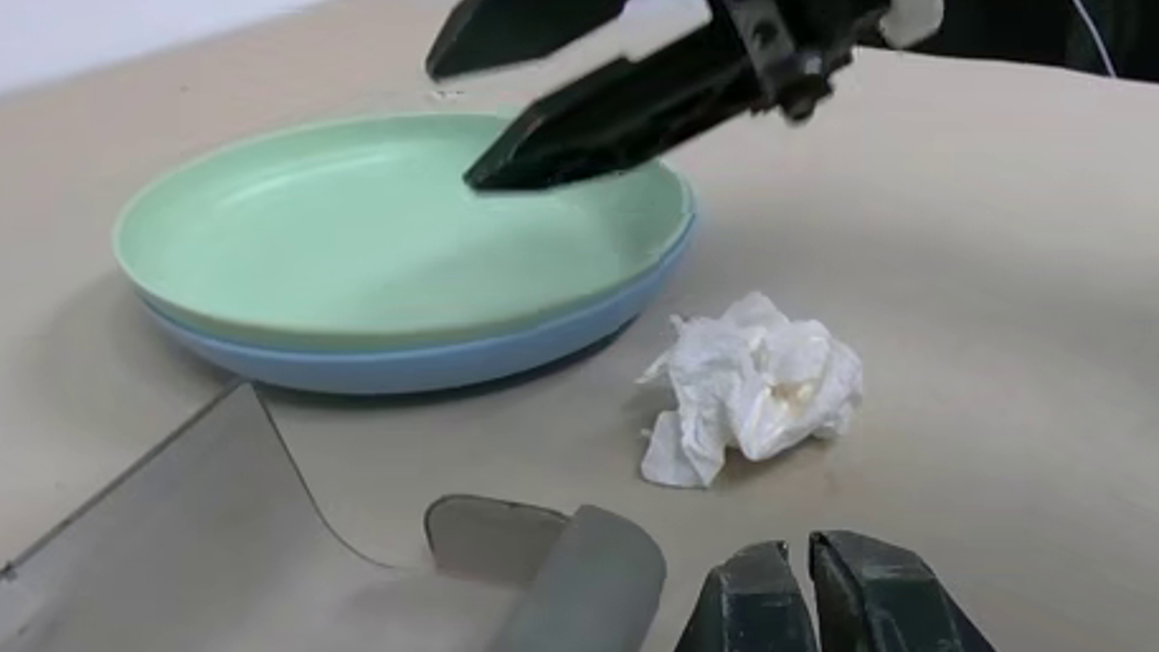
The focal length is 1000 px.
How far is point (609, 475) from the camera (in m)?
0.26
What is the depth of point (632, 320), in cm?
32.3
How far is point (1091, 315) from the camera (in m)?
0.32
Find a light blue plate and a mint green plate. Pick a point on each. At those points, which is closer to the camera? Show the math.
Light blue plate: pixel (450, 366), depth ~ 28.2 cm
Mint green plate: pixel (437, 260), depth ~ 35.5 cm
Comparison: 28.2 < 35.5
Answer: light blue plate
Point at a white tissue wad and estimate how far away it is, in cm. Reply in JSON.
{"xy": [759, 381], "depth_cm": 25.7}
